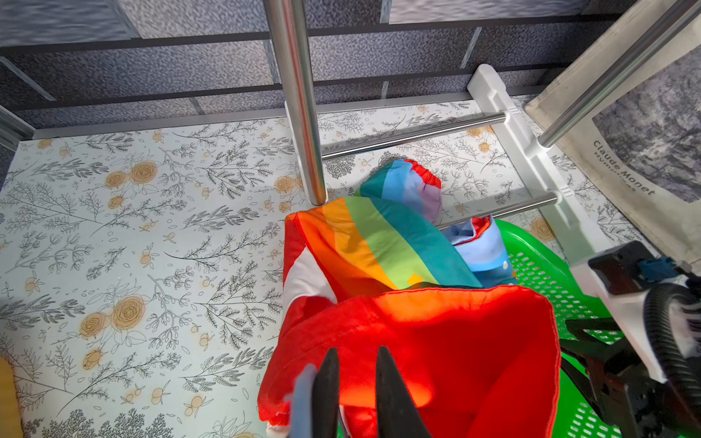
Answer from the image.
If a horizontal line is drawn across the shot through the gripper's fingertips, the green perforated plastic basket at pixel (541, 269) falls above it.
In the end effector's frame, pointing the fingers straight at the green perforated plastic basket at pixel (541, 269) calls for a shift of 0.221 metres right and 0.095 metres down.
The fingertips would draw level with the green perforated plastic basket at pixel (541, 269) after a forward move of 0.171 metres.
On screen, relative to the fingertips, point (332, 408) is lower.
